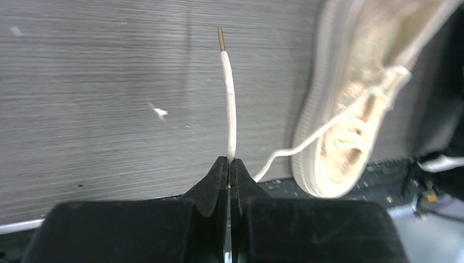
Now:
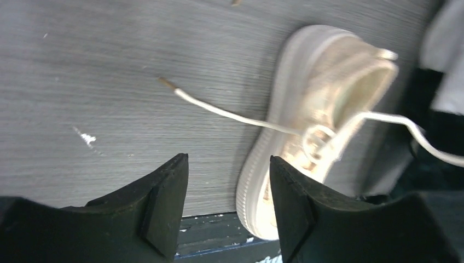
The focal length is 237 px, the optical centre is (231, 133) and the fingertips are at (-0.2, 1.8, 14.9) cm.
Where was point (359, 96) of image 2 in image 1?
[407, 36]
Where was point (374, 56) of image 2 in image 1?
out of view
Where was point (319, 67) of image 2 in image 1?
[363, 11]
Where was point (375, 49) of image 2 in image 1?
out of view
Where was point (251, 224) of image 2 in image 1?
[311, 183]
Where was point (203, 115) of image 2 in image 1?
[255, 81]
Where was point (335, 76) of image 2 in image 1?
[381, 18]
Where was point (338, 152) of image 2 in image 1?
[390, 100]
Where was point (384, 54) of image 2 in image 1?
out of view
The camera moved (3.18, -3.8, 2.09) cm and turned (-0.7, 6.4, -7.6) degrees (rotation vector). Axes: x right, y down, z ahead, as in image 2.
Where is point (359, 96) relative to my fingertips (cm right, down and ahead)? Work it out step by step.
Same point in image 1: (407, 36)
Lens distortion: small
Without the rotation = (407, 36) rotated by (0.7, -6.4, 7.6) degrees = (380, 61)
Disparity in y = 61 - 96 = -35 px
Pixels from centre = 61 - 133 = -72 px
Depth = (focal length × move down - pixels from centre × move ahead) / disparity = (237 × (-3.8) - (-72) × 2.09) / (-35) = (-900.6 - (-150.48)) / (-35) = -750.12 / (-35) = 21.4 cm
Right of the camera = (x - centre x) × depth / focal length = (359 - 231) × 21.4 / 237 = 11.6 cm
Down from the camera = (y - centre y) × depth / focal length = (96 - 133) × 21.4 / 237 = -3.3 cm
Offset = (right, down, depth) - fingertips = (11.6, -3.3, 21.4) - (-0.2, 1.8, 14.9) = (11.8, -5.1, 6.5) cm
If I closed now, would that point be between the fingertips? no
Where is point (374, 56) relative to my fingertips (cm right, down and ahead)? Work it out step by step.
Same point in image 1: out of view, so can't triangulate
Depth by eye ≈ 18.2 cm
Right of the camera = (x - centre x) × depth / focal length = (374 - 231) × 18.2 / 237 = 11.0 cm
Down from the camera = (y - centre y) × depth / focal length = (56 - 133) × 18.2 / 237 = -5.9 cm
Offset = (right, down, depth) - fingertips = (11.0, -5.9, 18.2) - (-0.2, 1.8, 14.9) = (11.2, -7.7, 3.3) cm
If I closed now, would that point be between the fingertips? no
